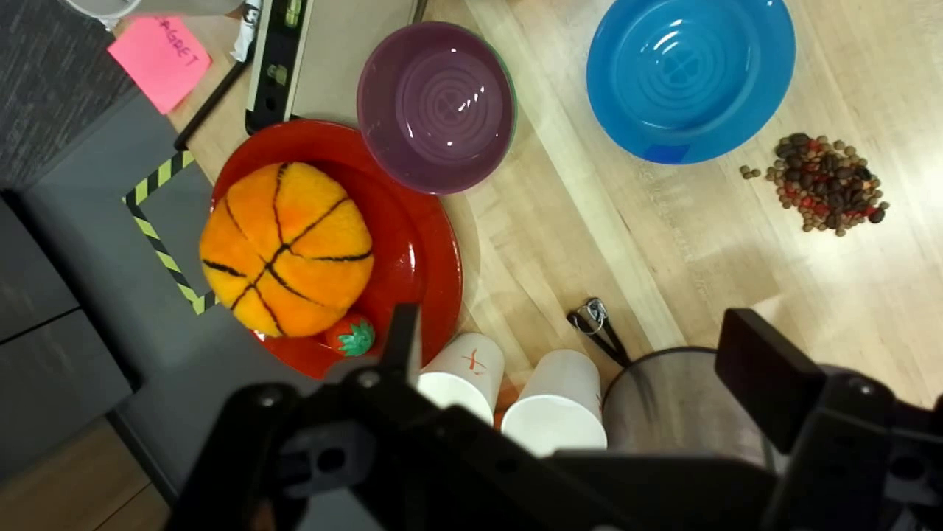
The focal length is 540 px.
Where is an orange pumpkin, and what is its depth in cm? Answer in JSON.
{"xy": [287, 251], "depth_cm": 41.5}
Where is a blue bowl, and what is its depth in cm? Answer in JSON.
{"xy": [681, 71], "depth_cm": 37.5}
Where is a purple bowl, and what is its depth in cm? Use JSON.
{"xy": [437, 106], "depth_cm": 43.0}
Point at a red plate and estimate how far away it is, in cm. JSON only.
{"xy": [423, 259], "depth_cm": 48.9}
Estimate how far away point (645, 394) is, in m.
0.429
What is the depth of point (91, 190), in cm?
202.4
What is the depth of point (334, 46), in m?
0.434
